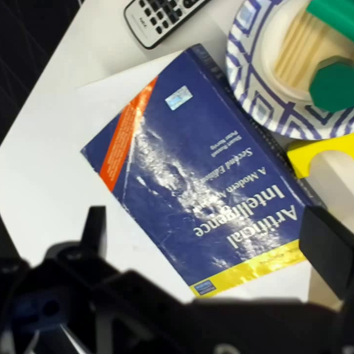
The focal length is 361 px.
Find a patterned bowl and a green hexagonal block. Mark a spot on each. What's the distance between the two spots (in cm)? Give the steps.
Patterned bowl: pixel (259, 110), depth: about 33.4 cm
Green hexagonal block: pixel (337, 87), depth: about 28.8 cm
Difference across the image: about 4.7 cm
Depth difference = 33.4 - 28.8 = 4.6 cm
Total distance = sqrt(difference across the image^2 + depth difference^2) = sqrt(4.7^2 + 4.6^2) = 6.6 cm
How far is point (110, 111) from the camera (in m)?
0.443
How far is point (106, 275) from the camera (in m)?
0.099
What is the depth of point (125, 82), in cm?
39.6
